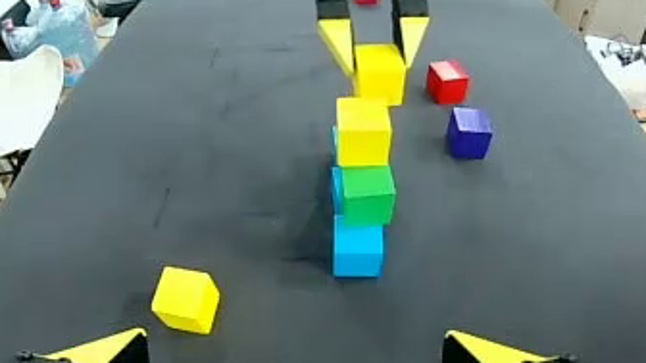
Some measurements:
**Question:** Sweeping upward from the bottom border of the picture, would the green cube seen at (366, 185) be reached before the small yellow cube seen at (379, 64)?
**Answer:** Yes

**Question:** In a horizontally flipped copy of this photo, which side of the purple cube seen at (470, 133) would the green cube seen at (366, 185) be on: left or right?
**Answer:** Right

**Question:** With two side-by-side cameras at this spot, which would have the bigger pixel offset between views: the red cube seen at (448, 75) or the small yellow cube seen at (379, 64)?
**Answer:** The small yellow cube

**Question:** If the picture were flipped upside down, would the small yellow cube seen at (379, 64) be above the purple cube seen at (470, 133)?
**Answer:** No

**Question:** Cropping in from just one edge, from which edge, top or bottom, would the red cube seen at (448, 75) survive longer than the green cube seen at (366, 185)?
**Answer:** Bottom

